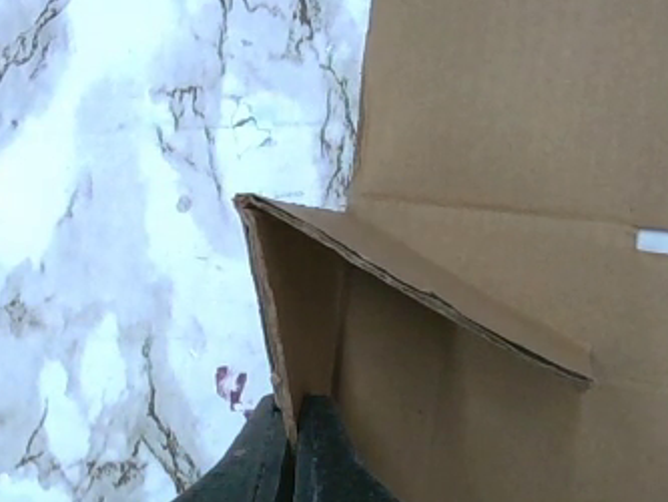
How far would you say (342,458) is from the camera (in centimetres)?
10.7

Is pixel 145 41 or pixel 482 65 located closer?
pixel 482 65

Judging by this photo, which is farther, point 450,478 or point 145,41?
point 145,41

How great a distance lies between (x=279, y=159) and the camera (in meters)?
0.182

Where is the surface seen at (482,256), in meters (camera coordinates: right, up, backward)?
(0.031, -0.001, -0.163)

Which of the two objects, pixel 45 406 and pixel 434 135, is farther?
pixel 45 406

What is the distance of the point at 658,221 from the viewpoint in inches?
5.97

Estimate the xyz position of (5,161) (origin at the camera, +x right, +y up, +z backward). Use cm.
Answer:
(-8.7, 2.4, -21.1)

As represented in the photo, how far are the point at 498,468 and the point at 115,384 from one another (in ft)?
0.319

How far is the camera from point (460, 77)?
0.167 meters

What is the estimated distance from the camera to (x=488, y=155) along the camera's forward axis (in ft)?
0.537

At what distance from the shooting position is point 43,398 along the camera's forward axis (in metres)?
0.205

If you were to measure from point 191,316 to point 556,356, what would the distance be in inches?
3.40

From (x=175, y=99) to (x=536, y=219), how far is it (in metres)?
0.090

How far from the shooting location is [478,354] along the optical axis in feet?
0.528

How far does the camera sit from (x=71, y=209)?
0.202 metres

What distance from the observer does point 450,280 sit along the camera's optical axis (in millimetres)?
160

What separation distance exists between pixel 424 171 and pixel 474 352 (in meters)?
0.040

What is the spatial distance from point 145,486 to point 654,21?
0.155 metres

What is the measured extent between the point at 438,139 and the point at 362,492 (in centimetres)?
9.3

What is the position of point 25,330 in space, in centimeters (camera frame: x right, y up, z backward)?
(-8.2, -2.1, -20.7)
